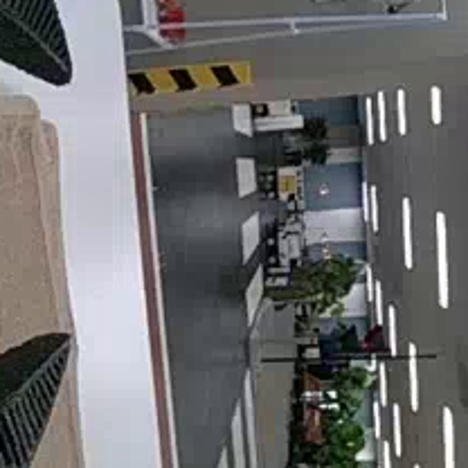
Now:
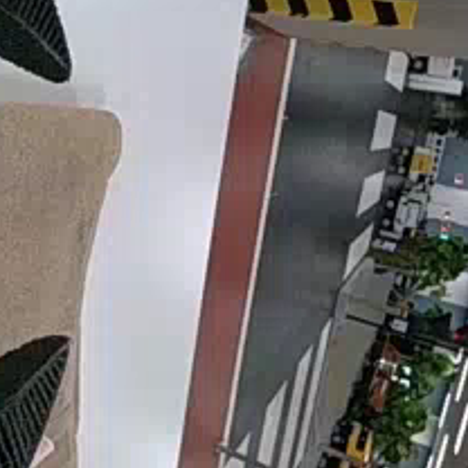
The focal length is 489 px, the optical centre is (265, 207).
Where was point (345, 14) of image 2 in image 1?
[189, 83]
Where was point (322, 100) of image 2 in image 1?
[182, 162]
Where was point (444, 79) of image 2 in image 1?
[285, 117]
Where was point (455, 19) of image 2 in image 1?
[285, 69]
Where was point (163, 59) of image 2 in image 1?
[79, 175]
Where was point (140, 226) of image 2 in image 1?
[92, 324]
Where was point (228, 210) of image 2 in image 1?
hidden
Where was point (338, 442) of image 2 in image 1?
out of view
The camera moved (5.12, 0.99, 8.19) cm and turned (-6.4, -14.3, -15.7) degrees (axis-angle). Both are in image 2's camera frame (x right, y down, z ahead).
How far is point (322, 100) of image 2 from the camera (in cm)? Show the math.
Same point in image 1: (182, 162)
Lens distortion: small
With the camera's turn undone = (182, 162) rotated by (6.4, 14.3, 15.7) degrees = (326, 103)
Disparity in x = 326 - 322 = 4 px, too small to triangulate
Depth by eye ≈ 401.2 cm
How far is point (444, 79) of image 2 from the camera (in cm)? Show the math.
Same point in image 1: (285, 117)
Lens distortion: small
With the camera's turn undone = (285, 117) rotated by (6.4, 14.3, 15.7) degrees = (446, 81)
Disparity in x = 446 - 444 = 2 px, too small to triangulate
Depth by eye ≈ 837.3 cm
